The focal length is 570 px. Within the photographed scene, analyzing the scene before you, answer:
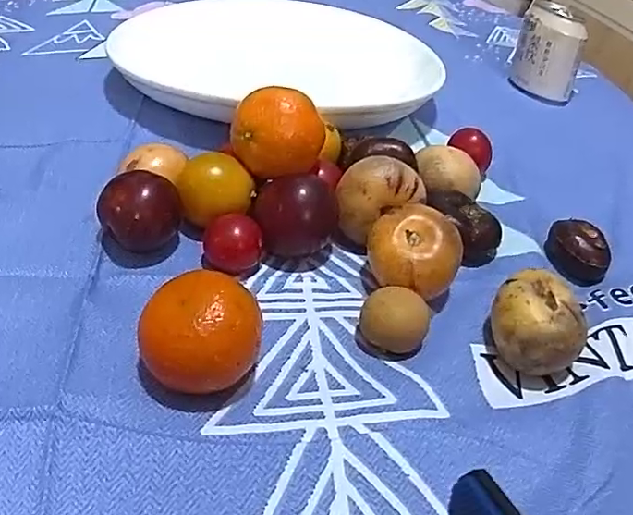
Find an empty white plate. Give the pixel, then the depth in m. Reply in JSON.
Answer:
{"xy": [275, 57], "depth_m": 0.461}

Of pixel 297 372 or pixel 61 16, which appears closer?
pixel 297 372

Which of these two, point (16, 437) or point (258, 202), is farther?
point (258, 202)

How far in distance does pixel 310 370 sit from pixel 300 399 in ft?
0.054

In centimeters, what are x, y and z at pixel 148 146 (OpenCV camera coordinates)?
(-8.7, -6.0, 28.8)

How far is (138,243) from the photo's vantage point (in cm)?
25.1

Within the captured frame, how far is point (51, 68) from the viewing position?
0.429m

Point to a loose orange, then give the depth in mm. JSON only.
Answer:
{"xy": [201, 332], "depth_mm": 189}

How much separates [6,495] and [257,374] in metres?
0.106

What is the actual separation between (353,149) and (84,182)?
0.498ft

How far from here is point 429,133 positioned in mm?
407

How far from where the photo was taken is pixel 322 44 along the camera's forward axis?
0.494 metres

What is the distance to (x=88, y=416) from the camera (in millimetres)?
189

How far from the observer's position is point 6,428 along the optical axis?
0.585ft

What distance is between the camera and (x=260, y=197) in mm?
270

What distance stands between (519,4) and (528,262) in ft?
5.466

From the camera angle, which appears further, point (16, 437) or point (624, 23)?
point (624, 23)

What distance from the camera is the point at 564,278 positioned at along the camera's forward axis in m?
0.302

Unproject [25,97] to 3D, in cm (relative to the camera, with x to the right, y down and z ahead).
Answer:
(-21.7, -12.9, 38.4)
